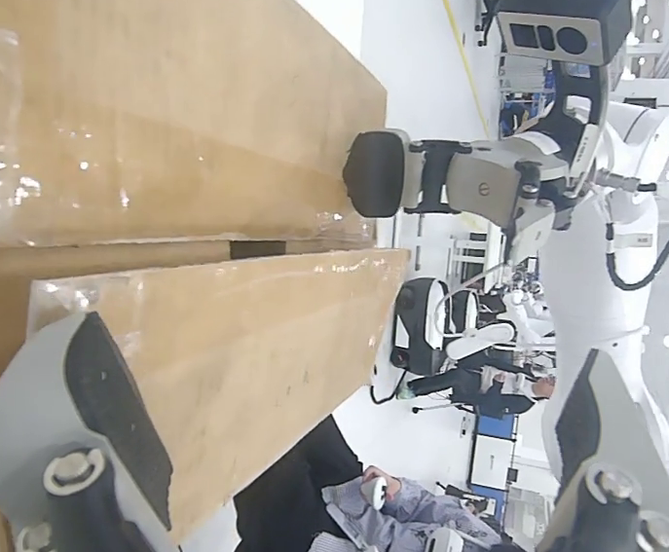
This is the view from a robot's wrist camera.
Q: Say which is more distant from the camera: the surface at column 228, row 229 or the surface at column 32, row 124. Answer in a sentence.
A: Of the surface at column 228, row 229 and the surface at column 32, row 124, the more distant from the viewpoint is the surface at column 228, row 229.
Q: How far into the scene is the surface at column 449, row 331, counting from the camera? Round it. Answer in a sentence.
A: The estimated depth of the surface at column 449, row 331 from the camera is 371 cm.
Q: Tell me how far into the scene the surface at column 216, row 195 sits, measured from the camera. Round it. Answer in a sentence.
A: The distance between the lens and the surface at column 216, row 195 is 19 cm.
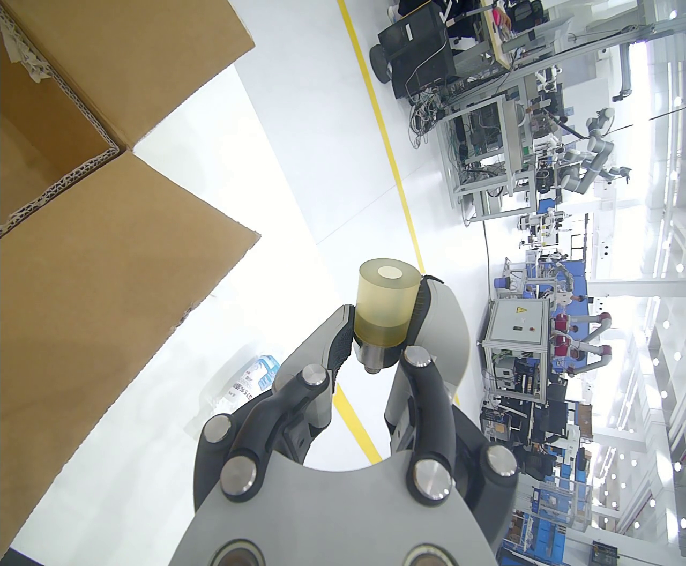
Q: Say which is more distant from the camera: the surface at column 467, row 443 or the surface at column 575, row 110. Answer in a sentence.
A: Of the surface at column 467, row 443 and the surface at column 575, row 110, the more distant from the viewpoint is the surface at column 575, row 110.
Q: How far into the scene is the surface at column 444, row 237, counting from the camera? Round it. Answer in a sentence.
A: The estimated depth of the surface at column 444, row 237 from the camera is 297 cm.
Q: Tell me how far into the scene the surface at column 432, row 147 sits, measured from the camera. Round it. Answer in a sentence.
A: The distance between the lens and the surface at column 432, row 147 is 278 cm.
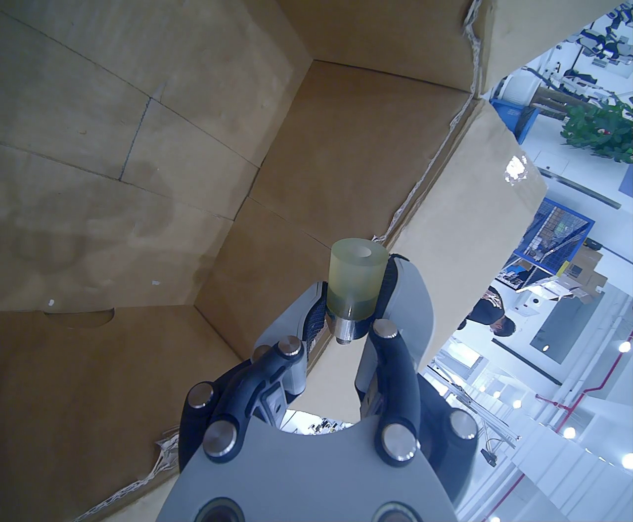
Q: Say which is more distant from the camera: the surface at column 552, row 364 or the surface at column 239, row 306. Answer in a sentence.
A: Of the surface at column 552, row 364 and the surface at column 239, row 306, the more distant from the viewpoint is the surface at column 552, row 364.
Q: How far into the scene is the surface at column 362, row 191, counting from the camera? Round it. Answer in a sentence.
A: The estimated depth of the surface at column 362, row 191 from the camera is 19 cm.
Q: Tell me how far into the scene the surface at column 520, row 423 sits, measured from the camera. Round it. Answer in a sentence.
A: The distance between the lens and the surface at column 520, row 423 is 294 cm.
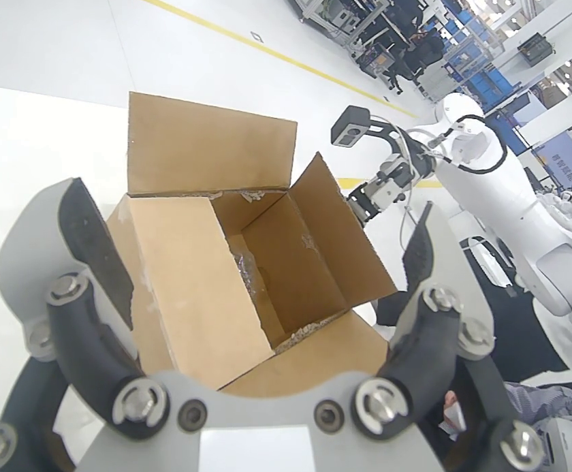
Q: Say which is more distant from the camera: the surface at column 400, row 99 or the surface at column 455, row 285. Answer in a sentence.
A: Of the surface at column 400, row 99 and the surface at column 455, row 285, the more distant from the viewpoint is the surface at column 400, row 99.
Q: How far into the scene is the surface at column 405, row 356, counting from the camera? Round it. Answer in a sentence.
A: The estimated depth of the surface at column 405, row 356 from the camera is 8 cm.
Q: Tell me how far into the scene the surface at column 459, row 41 sits, measured from the camera. Round it. Answer in a sentence.
A: The distance between the lens and the surface at column 459, row 41 is 640 cm.
